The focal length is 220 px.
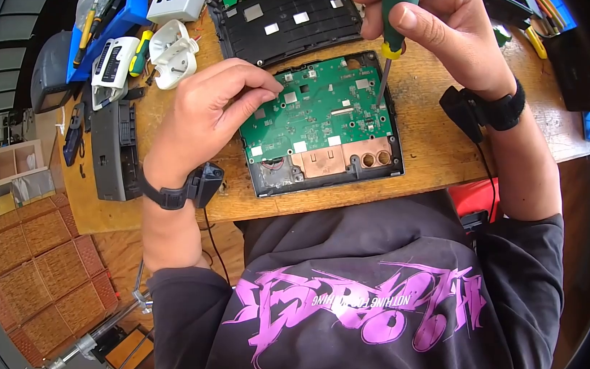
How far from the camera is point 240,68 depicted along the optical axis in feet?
0.59

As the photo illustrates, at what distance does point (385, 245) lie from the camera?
252 mm

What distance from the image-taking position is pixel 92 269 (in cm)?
158.0

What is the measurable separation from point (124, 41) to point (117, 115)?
0.493ft

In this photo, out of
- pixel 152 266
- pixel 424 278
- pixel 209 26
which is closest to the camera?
pixel 424 278

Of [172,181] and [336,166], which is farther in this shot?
[336,166]

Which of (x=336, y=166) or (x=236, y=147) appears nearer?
(x=336, y=166)

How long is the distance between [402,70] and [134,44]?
43.8 centimetres

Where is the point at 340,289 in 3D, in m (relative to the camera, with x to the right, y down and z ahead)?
(0.055, 0.121, 0.235)

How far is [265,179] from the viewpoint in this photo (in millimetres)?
298

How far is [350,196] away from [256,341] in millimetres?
218

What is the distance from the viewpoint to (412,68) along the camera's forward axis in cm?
22.1

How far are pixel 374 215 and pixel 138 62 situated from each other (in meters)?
0.47

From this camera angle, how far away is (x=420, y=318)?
0.583ft

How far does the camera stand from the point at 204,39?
10.91 inches

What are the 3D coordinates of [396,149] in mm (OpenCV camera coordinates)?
(120, -42, 241)

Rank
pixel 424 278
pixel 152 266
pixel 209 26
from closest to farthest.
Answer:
pixel 424 278, pixel 209 26, pixel 152 266

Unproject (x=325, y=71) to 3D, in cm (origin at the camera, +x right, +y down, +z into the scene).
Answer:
(3.8, -13.1, 23.2)

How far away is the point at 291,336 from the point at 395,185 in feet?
0.72

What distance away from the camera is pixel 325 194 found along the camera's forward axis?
28.7cm

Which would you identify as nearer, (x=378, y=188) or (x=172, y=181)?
(x=172, y=181)

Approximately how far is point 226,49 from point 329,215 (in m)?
0.27

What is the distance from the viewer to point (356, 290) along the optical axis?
233 millimetres
